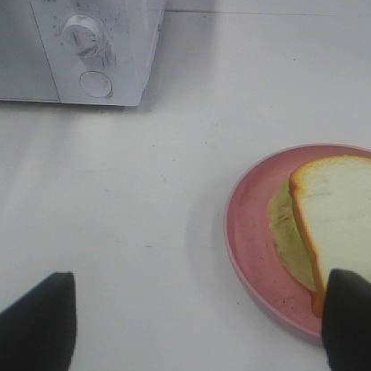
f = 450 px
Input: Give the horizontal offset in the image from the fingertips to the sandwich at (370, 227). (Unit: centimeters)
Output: Right 14.3 centimeters
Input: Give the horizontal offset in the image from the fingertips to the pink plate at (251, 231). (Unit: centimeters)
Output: Right 5.3 centimeters
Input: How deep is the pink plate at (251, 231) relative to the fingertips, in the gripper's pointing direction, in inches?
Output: 10.7 inches
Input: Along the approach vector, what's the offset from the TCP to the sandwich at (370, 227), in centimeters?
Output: 22.6 centimeters
